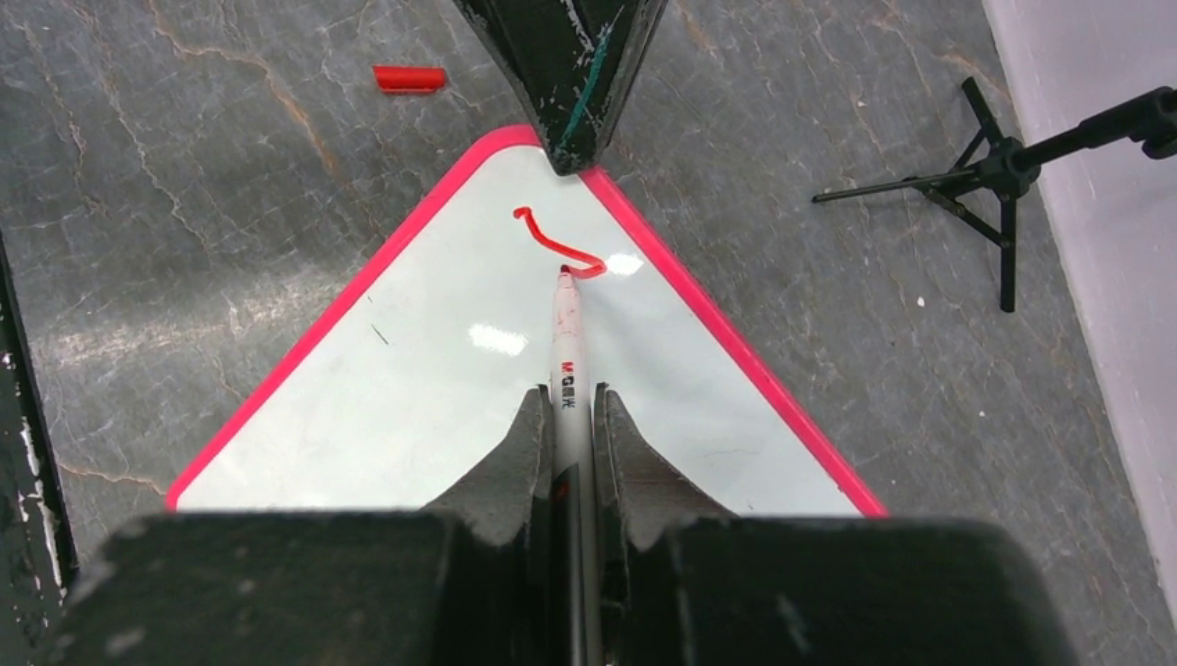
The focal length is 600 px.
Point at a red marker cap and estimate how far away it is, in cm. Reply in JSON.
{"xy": [399, 79], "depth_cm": 36.1}
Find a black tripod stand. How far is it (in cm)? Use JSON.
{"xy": [1141, 121], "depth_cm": 32.0}
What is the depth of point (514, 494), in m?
0.081
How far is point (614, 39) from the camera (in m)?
0.141
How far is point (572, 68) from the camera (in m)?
0.148
